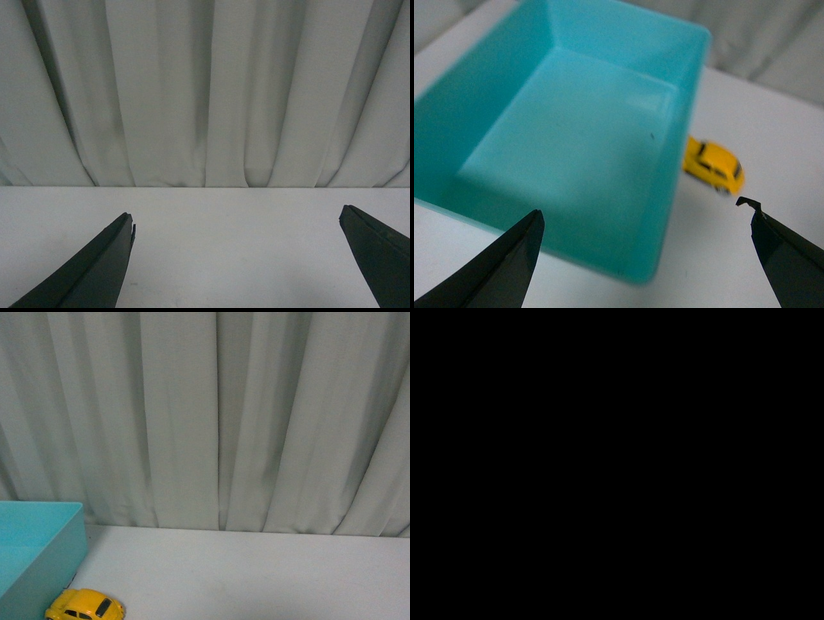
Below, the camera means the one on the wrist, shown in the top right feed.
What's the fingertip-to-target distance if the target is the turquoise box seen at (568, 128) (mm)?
277mm
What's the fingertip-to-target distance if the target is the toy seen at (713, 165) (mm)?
235mm
